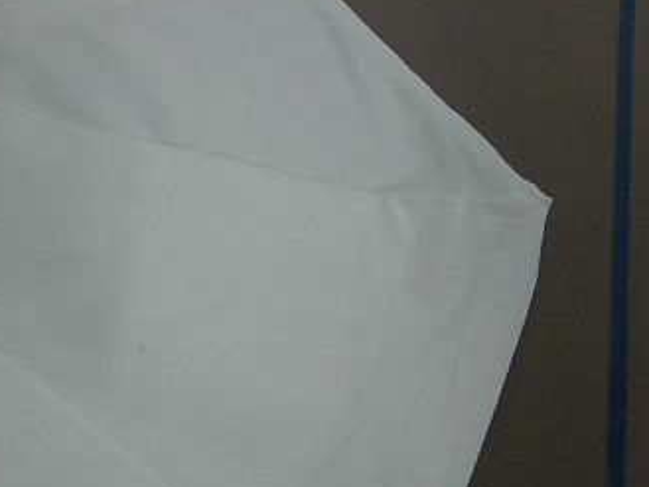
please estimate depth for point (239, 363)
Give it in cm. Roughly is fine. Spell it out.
thirty centimetres
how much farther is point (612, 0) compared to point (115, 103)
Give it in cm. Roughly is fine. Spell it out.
sixteen centimetres
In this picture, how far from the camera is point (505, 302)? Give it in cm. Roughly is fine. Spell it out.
thirty-seven centimetres
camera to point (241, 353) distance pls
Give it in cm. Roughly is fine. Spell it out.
thirty centimetres
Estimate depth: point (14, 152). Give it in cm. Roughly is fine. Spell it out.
twenty-seven centimetres
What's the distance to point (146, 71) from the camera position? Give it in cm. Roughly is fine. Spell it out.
thirty centimetres
